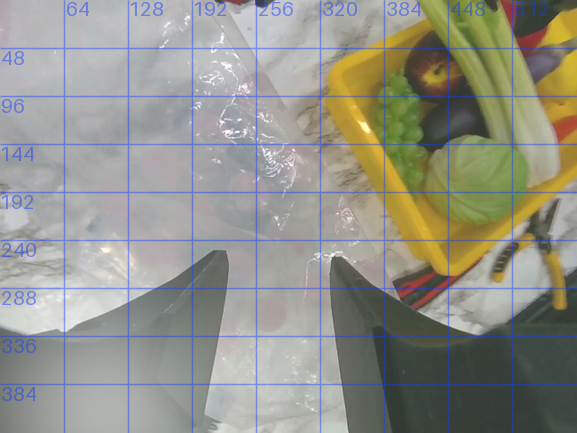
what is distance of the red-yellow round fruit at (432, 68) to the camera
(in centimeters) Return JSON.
{"value_cm": 37.6}

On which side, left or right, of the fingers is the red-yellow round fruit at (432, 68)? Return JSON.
{"value": "right"}

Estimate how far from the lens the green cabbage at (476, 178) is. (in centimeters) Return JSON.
{"value_cm": 34.8}

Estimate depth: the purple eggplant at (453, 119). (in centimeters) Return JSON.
{"value_cm": 39.7}

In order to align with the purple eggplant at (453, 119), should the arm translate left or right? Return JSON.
{"value": "right"}

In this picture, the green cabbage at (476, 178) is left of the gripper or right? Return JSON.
{"value": "right"}

